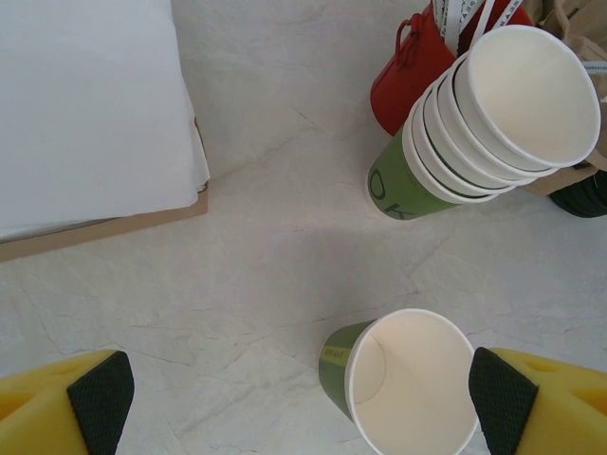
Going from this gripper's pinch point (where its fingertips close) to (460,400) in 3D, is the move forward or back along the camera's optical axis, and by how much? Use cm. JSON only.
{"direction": "forward", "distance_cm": 13.9}

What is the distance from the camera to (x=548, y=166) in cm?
19.7

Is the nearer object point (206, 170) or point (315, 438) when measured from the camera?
point (206, 170)

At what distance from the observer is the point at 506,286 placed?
1.230 feet

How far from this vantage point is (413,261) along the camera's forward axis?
1.168ft

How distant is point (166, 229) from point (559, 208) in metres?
0.417

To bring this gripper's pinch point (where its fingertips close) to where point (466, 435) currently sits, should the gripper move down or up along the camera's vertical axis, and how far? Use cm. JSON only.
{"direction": "down", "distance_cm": 8.6}

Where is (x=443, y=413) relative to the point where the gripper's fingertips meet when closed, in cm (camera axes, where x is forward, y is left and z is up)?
(14.2, -9.1, -8.2)

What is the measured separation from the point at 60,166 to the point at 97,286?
97 millimetres

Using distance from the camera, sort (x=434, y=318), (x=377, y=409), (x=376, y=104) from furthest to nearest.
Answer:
(x=376, y=104) → (x=377, y=409) → (x=434, y=318)

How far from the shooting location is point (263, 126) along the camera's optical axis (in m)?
0.351

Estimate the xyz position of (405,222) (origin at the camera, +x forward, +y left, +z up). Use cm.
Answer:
(36.4, -10.5, 0.6)

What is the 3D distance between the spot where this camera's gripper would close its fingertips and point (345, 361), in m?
0.154

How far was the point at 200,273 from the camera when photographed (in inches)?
12.08

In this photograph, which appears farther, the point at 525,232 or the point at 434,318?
the point at 525,232

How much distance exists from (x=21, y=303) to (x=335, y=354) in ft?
0.765

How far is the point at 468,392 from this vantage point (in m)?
0.228

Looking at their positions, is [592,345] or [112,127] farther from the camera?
[592,345]

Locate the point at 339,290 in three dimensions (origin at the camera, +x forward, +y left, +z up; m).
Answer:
(0.332, -0.036, -0.055)

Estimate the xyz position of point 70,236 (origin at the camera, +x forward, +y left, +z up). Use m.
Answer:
(0.257, 0.158, -0.005)

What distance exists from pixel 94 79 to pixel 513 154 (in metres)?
0.273

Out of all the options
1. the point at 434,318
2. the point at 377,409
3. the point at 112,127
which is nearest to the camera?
the point at 434,318

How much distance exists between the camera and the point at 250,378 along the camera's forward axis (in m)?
0.297

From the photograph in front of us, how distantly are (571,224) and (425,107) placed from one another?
11.57 inches

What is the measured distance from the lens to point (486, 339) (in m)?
0.355

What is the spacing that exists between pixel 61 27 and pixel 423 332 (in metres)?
0.333

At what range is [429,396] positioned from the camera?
0.255 m
